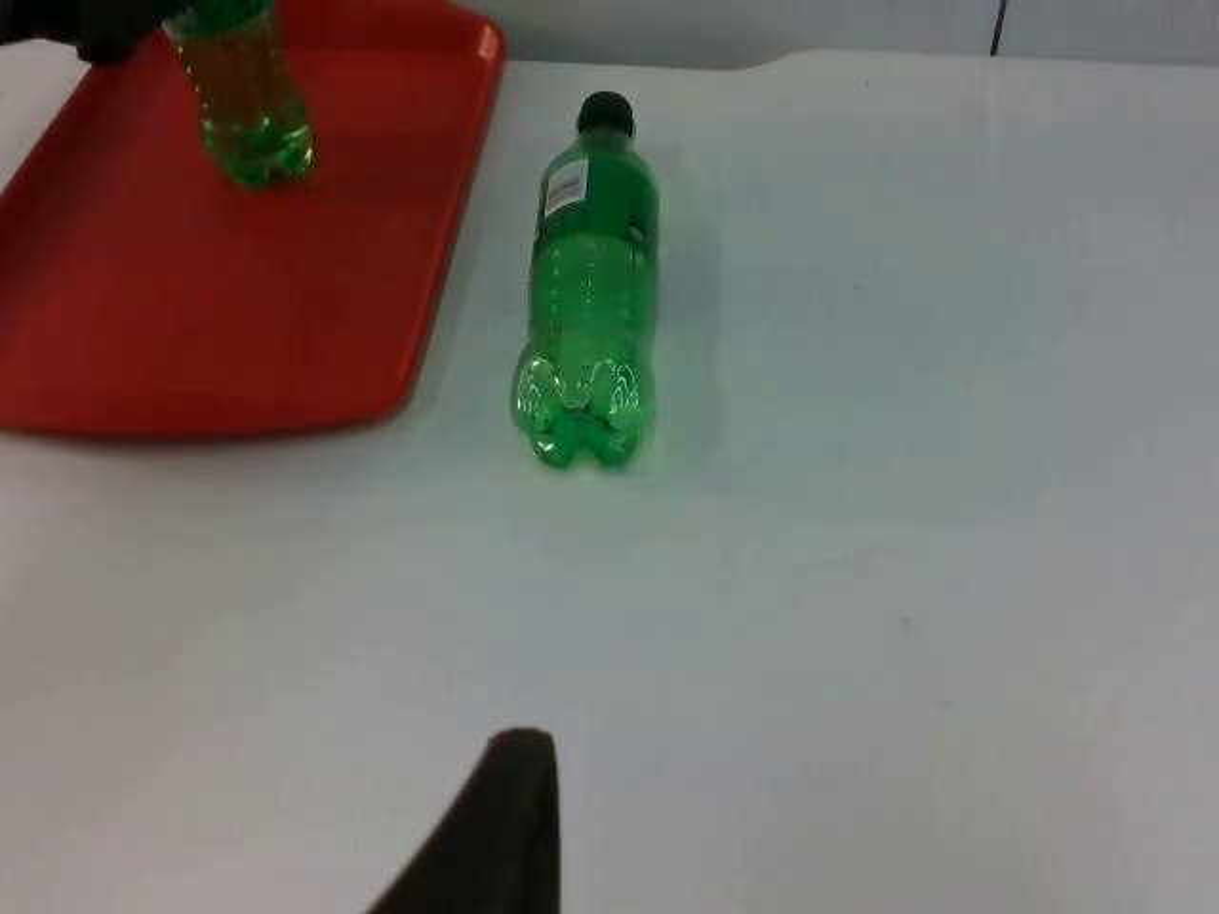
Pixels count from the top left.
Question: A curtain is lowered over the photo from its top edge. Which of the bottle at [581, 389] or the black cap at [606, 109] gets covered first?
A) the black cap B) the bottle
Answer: A

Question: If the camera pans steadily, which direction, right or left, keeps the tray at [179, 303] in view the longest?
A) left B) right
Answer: A

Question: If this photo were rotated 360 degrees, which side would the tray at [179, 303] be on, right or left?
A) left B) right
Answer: A

